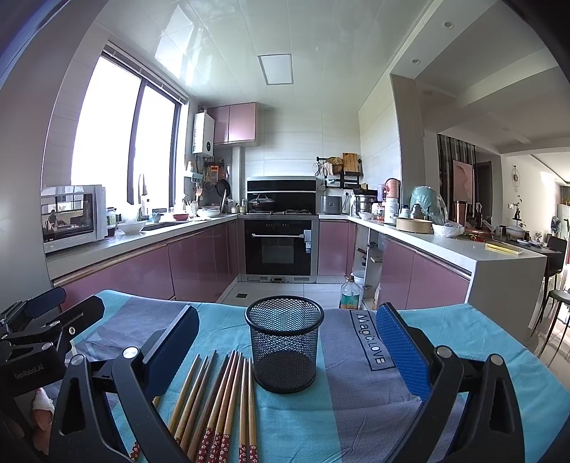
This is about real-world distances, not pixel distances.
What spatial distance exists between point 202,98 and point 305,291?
8.599ft

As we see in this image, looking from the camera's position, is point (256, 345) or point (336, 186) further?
point (336, 186)

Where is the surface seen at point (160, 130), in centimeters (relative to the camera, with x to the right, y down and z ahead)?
(-132.3, -122.1, 179.0)

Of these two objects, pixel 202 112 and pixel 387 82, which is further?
pixel 202 112

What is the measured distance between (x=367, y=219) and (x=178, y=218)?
5.485 ft

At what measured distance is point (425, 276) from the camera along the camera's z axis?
77.6cm

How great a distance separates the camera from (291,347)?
0.207 meters

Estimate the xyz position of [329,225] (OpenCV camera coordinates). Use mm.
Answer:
(466, -229, 2347)

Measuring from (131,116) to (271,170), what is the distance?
1.911m

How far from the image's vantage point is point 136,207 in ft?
4.285

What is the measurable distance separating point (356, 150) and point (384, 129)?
919mm

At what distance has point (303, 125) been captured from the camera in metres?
2.647

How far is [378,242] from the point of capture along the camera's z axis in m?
1.658

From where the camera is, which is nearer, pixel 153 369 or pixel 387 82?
pixel 153 369

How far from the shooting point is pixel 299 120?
263.4 centimetres

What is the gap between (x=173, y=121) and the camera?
197.6 centimetres

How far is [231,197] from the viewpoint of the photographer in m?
2.842

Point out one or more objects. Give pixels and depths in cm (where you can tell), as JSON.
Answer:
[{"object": "plastic bottle", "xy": [349, 294], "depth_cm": 175.8}, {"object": "mesh cup", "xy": [284, 342]}, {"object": "chopsticks", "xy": [217, 399], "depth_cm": 19.7}, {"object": "oven", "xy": [281, 246], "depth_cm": 244.6}]
